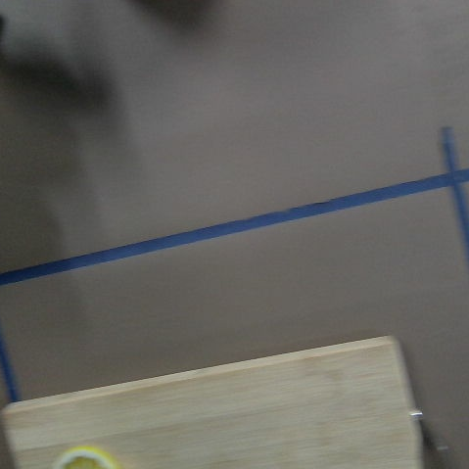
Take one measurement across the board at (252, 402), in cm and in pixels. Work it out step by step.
Physical size ≈ 32.1 cm
Edges: (17, 402), (411, 402)
Size in pixels = 411 − 17 = 394 px
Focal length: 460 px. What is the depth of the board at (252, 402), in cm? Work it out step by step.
Depth = focal length × physical size / size in pixels = 460 × 32.1 / 394 = 37.5 cm
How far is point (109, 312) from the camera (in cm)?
37.7
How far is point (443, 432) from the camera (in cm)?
36.0
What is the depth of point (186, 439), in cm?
36.2
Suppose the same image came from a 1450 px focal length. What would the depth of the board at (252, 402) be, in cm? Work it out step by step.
Depth = focal length × physical size / size in pixels = 1450 × 32.1 / 394 = 118.1 cm
